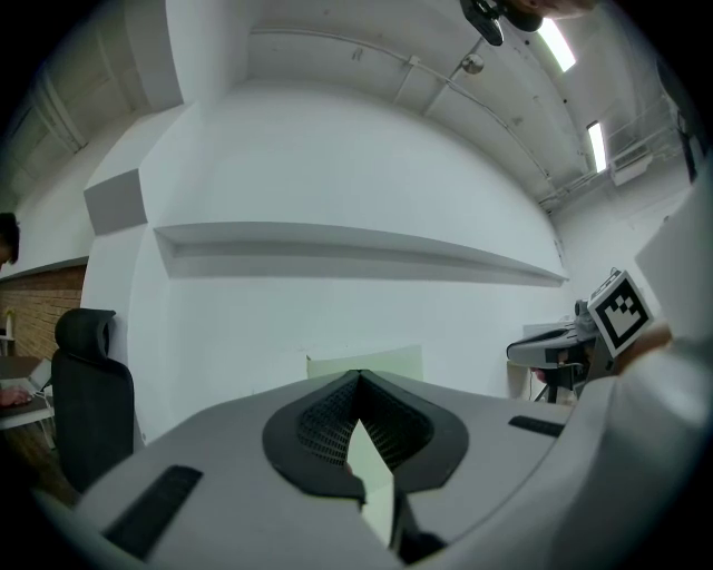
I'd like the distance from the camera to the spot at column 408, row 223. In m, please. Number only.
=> 0.685
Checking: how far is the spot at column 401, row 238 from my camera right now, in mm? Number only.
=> 706
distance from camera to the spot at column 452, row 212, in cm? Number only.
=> 82.1
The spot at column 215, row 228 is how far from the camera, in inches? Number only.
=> 18.7
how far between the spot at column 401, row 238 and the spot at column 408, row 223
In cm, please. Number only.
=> 7.4
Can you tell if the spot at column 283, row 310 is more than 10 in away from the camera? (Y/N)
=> Y
